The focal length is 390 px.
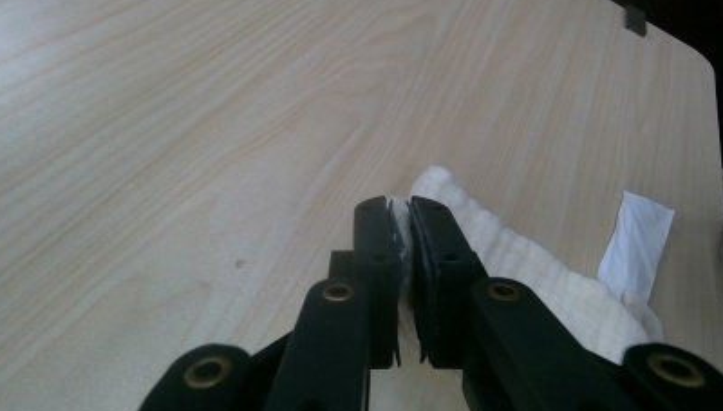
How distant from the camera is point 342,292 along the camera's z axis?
7.3cm

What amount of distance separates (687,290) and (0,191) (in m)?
0.328

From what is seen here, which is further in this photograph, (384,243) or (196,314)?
(196,314)

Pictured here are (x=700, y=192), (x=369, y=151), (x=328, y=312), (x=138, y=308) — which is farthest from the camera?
(x=700, y=192)

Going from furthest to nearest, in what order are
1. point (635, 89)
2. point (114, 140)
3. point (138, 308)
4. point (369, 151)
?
1. point (635, 89)
2. point (369, 151)
3. point (114, 140)
4. point (138, 308)

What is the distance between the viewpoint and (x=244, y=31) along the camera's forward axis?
0.222 m

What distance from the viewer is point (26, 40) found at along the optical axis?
0.181m

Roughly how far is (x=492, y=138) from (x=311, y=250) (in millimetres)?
134

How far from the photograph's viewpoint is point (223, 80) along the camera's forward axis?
0.200 meters

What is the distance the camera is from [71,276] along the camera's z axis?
138mm

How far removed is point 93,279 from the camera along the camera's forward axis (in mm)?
139

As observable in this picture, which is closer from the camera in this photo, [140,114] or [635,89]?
[140,114]

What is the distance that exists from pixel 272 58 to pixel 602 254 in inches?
8.30

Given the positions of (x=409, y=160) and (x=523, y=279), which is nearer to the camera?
(x=523, y=279)

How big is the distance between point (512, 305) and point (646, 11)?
1.613ft

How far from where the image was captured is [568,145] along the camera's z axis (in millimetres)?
251

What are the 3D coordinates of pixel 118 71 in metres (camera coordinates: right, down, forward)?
(-0.116, -0.064, 0.186)

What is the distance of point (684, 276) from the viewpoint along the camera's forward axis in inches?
8.68

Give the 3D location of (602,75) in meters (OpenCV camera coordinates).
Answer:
(0.191, -0.103, 0.307)

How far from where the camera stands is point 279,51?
222 mm

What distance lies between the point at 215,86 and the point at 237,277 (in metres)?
0.102

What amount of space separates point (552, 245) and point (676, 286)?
79mm

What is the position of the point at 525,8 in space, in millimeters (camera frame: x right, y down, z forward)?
(137, -165, 326)
